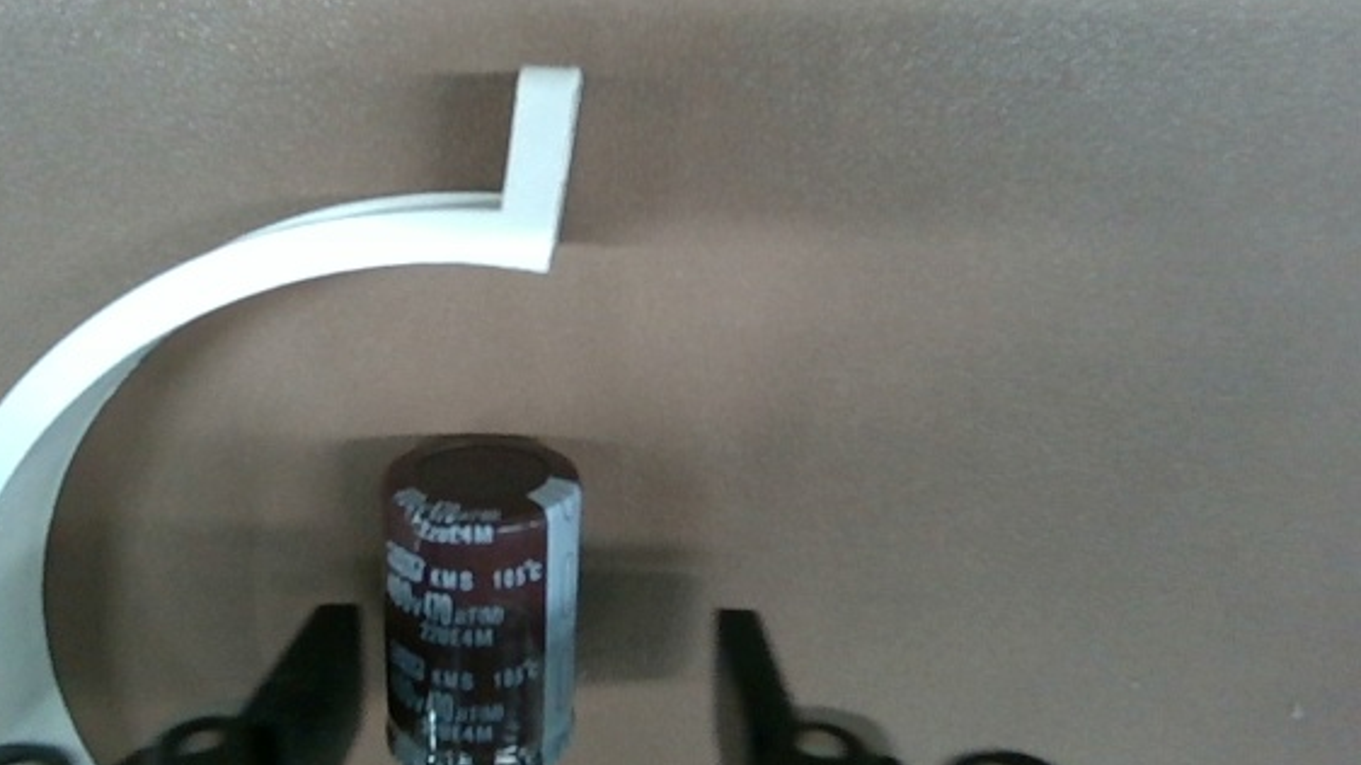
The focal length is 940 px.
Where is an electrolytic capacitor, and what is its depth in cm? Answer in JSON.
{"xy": [483, 613], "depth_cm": 13.1}
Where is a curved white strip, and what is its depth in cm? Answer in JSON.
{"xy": [78, 390], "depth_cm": 12.4}
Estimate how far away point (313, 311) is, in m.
0.15
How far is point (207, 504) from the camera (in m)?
0.16
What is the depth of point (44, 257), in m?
0.14
